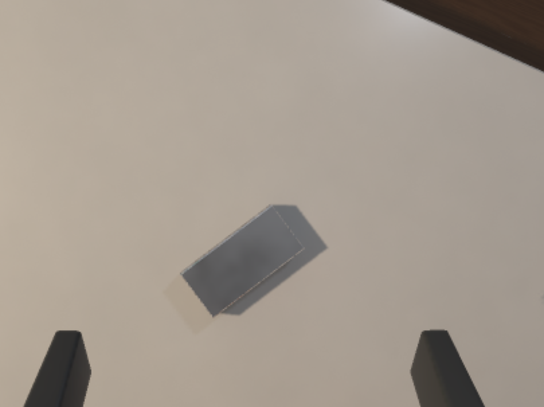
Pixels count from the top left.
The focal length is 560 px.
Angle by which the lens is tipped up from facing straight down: 5°
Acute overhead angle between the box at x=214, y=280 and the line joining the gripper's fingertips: 37°
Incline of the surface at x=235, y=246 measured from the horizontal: 0°
